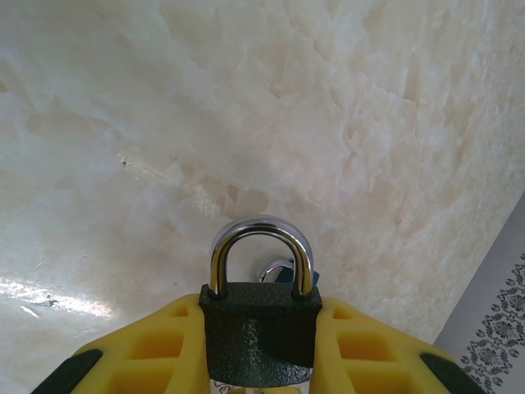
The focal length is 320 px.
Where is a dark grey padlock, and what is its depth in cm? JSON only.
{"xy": [259, 324], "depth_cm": 7.8}
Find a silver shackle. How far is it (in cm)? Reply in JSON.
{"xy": [272, 226], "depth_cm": 7.8}
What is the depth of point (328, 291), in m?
0.33
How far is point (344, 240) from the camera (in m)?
0.31
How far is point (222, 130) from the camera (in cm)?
19.5
